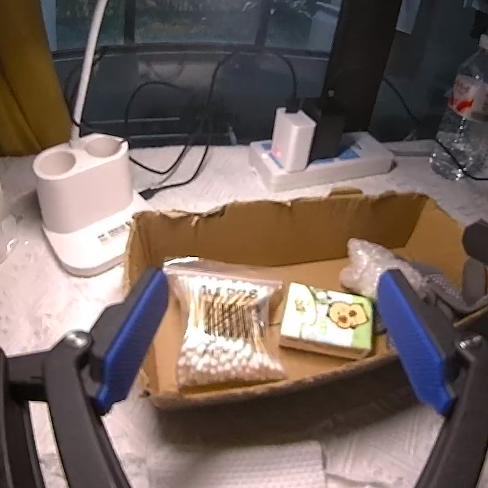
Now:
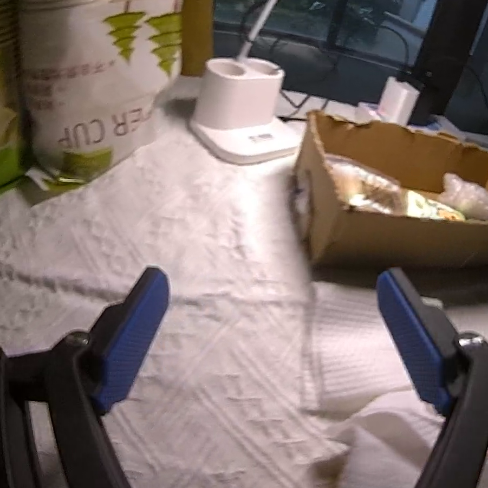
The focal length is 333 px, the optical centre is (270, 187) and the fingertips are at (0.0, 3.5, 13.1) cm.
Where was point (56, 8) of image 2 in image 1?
out of view
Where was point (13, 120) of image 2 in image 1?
out of view
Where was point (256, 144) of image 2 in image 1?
[105, 246]
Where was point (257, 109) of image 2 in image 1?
[103, 199]
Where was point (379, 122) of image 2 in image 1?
[238, 201]
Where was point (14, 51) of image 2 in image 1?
out of view
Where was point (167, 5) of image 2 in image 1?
out of view
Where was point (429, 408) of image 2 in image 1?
out of view
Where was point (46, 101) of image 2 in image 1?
out of view
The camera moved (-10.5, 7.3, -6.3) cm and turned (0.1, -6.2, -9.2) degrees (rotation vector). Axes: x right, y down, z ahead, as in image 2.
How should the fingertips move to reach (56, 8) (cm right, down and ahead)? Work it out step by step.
Same point in image 1: out of view, so can't triangulate
Depth ≈ 15.6 cm
Right of the camera ≈ -13.6 cm
Down from the camera ≈ -11.4 cm
From the fingertips = (right, down, depth) - fingertips = (-13.6, -11.4, 15.6) - (0.0, 3.5, 13.1) = (-13.6, -14.9, 2.5) cm
Is that point where the fingertips would close? no
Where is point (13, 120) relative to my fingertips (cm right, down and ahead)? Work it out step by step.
Same point in image 1: out of view, so can't triangulate
Depth ≈ 19.4 cm
Right of the camera ≈ -19.6 cm
Down from the camera ≈ -5.1 cm
From the fingertips = (right, down, depth) - fingertips = (-19.6, -5.1, 19.4) - (0.0, 3.5, 13.1) = (-19.6, -8.6, 6.3) cm
Is that point where the fingertips would close? no
